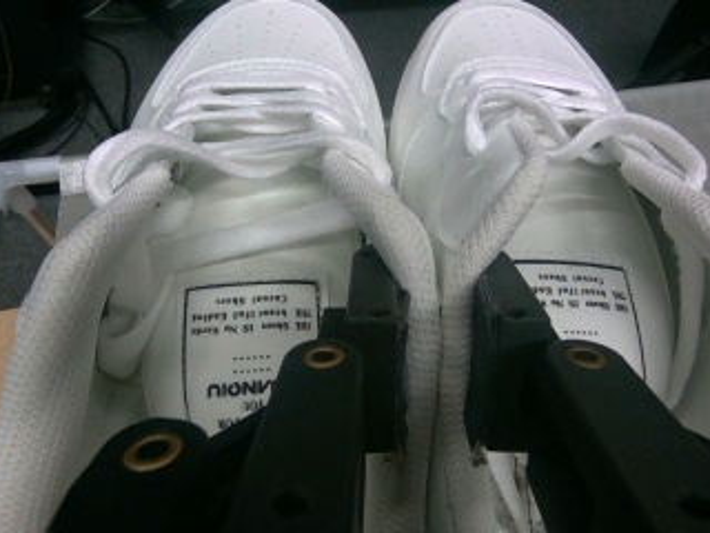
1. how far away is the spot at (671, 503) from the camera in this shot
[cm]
Somewhere near 4.6 centimeters.
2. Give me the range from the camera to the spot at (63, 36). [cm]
Around 141.9 centimeters.
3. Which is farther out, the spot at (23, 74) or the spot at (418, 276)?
I think the spot at (23, 74).
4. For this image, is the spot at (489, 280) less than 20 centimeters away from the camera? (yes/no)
yes
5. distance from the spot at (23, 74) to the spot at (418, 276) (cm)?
About 159.1 centimeters apart.
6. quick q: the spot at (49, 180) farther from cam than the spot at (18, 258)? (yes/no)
no
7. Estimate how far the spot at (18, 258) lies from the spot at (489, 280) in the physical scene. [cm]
It's about 132.3 centimeters.
